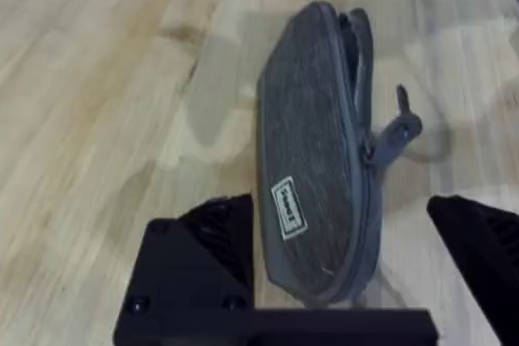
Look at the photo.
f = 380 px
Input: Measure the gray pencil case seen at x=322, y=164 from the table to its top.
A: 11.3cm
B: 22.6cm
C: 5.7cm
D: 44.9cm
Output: A
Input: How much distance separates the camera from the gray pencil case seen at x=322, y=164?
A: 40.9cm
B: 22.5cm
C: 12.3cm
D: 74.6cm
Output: B
